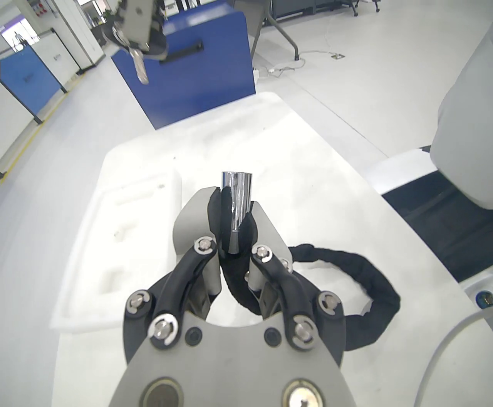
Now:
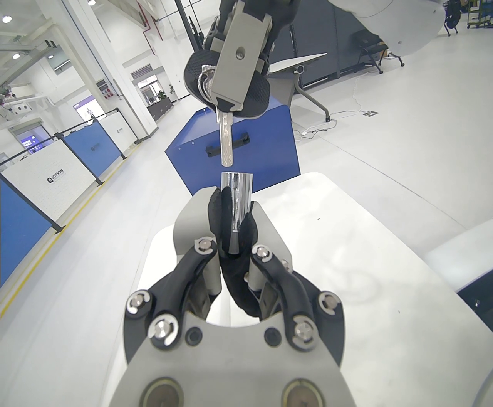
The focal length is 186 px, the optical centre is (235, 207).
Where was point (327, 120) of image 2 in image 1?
[296, 58]
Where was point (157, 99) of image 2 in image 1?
[102, 20]
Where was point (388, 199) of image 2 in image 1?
[338, 139]
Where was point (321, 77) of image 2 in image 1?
[296, 10]
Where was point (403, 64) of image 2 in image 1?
[378, 10]
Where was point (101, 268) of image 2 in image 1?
[56, 210]
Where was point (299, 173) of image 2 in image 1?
[254, 92]
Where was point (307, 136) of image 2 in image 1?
[274, 74]
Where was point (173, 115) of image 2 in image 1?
hidden
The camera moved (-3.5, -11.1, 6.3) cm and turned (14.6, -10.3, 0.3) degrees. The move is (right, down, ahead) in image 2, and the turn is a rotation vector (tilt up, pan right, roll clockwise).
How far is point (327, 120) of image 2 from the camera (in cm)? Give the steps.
Same point in image 1: (296, 58)
Lens distortion: too large to triangulate
Depth ≈ 226.1 cm
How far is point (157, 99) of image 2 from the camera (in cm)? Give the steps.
Same point in image 1: (102, 20)
Lens distortion: too large to triangulate
Depth ≈ 641.8 cm
